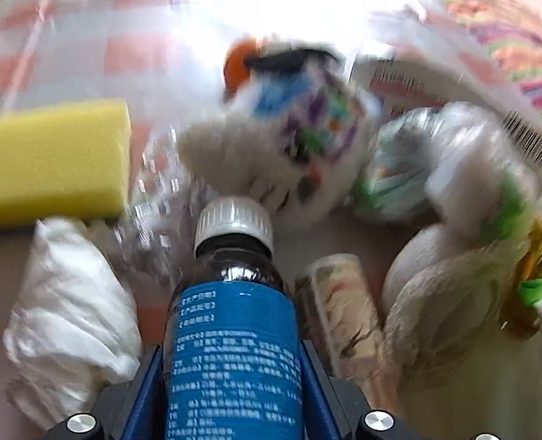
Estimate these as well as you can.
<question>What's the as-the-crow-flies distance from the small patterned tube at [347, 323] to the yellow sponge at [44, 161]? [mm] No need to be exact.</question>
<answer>142</answer>
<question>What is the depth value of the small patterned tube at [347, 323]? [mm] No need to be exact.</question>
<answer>129</answer>
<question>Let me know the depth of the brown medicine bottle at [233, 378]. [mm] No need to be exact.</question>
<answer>85</answer>
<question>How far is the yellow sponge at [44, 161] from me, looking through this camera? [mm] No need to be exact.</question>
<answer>141</answer>
